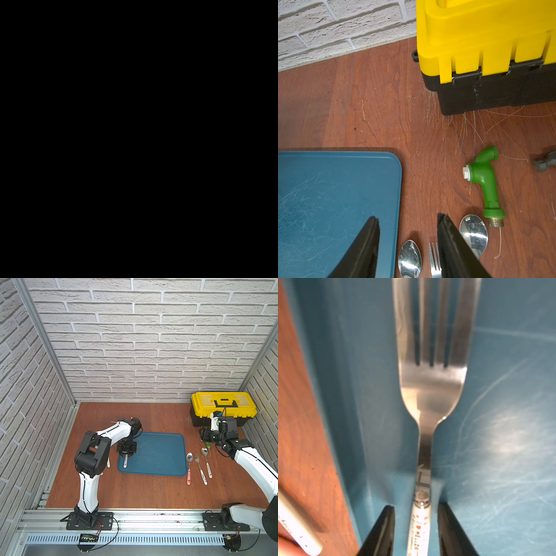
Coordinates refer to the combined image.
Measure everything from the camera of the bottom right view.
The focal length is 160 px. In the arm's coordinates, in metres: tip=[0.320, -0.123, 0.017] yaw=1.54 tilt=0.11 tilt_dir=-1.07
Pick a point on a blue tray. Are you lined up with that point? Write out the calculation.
Blue tray: at (536, 446)
Where the gripper would land: (419, 506)
Gap right in the image ≈ 0.048 m
Gap up in the image ≈ 0.050 m
Image right, in the arm's axes = (cos(yaw), sin(yaw)) = (cos(1.54), sin(1.54)) = (0.031, 1.000)
Image up, in the arm's axes = (-sin(yaw), cos(yaw)) = (-1.000, 0.031)
Move = gap right · image right + gap up · image up = 0.048 · (0.031, 1.000) + 0.050 · (-1.000, 0.031) = (-0.049, 0.050) m
Goal = tip + move = (0.320, -0.123) + (-0.049, 0.050) = (0.271, -0.073) m
Length of the move = √((-0.049)² + 0.050²) = 0.070 m
Lined up (within 0.02 m)? 0.070 ≥ 0.02, so no
